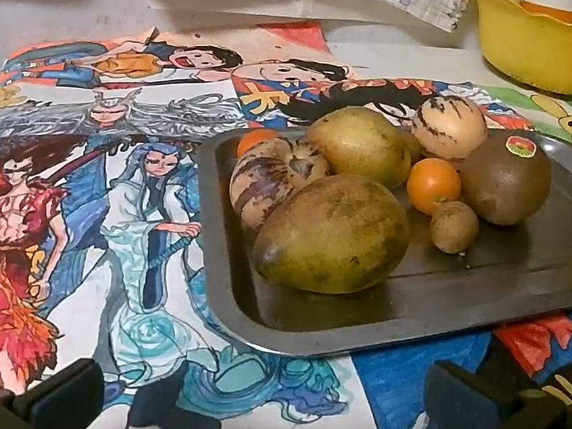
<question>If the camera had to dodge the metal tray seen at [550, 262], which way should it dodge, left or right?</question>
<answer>Left</answer>
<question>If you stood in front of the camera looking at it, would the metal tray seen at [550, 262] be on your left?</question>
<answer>Yes</answer>
